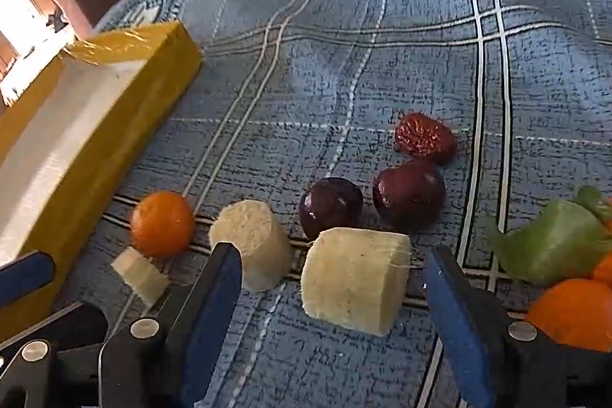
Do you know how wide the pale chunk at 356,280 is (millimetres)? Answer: 35
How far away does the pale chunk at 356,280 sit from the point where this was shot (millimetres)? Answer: 121
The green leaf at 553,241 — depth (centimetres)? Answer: 11.5
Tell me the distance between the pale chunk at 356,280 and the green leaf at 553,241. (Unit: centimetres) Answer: 6.8
